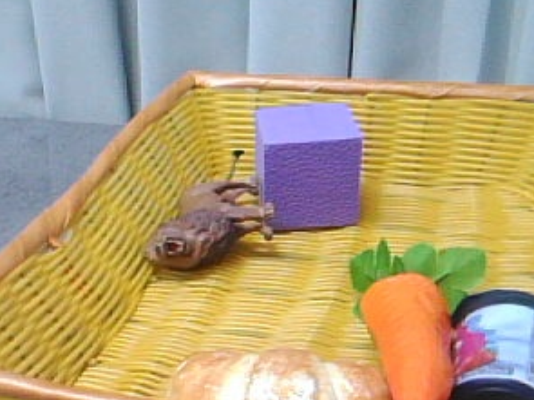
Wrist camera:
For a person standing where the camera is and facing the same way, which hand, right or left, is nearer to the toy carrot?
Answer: Right
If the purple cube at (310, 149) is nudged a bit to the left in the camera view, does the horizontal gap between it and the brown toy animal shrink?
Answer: Yes
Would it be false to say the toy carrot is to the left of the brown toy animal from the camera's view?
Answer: Yes
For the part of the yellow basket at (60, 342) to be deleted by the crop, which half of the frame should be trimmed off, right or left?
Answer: Left
